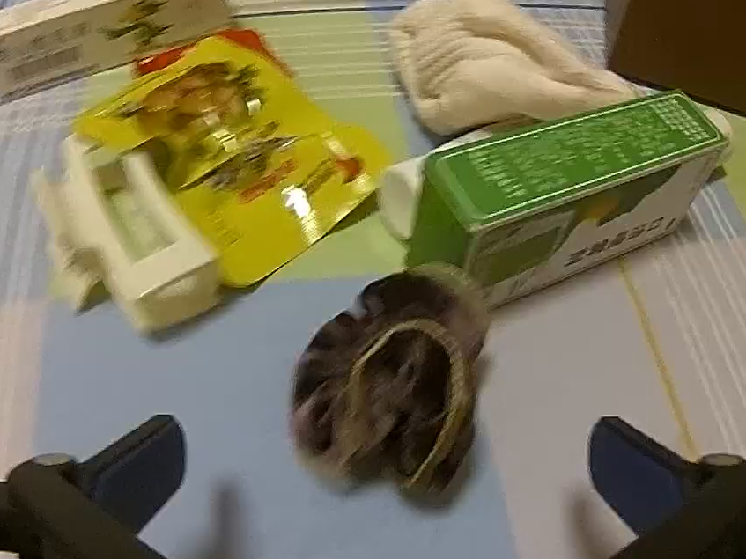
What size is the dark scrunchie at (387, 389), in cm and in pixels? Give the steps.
True span ≈ 6.6 cm
Opposite edges: (374, 483), (401, 271)
Span in pixels = √((401 − 374)² + (483 − 271)²) = 214 px
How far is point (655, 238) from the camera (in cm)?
25.6
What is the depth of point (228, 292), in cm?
22.7
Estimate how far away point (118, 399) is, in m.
0.200
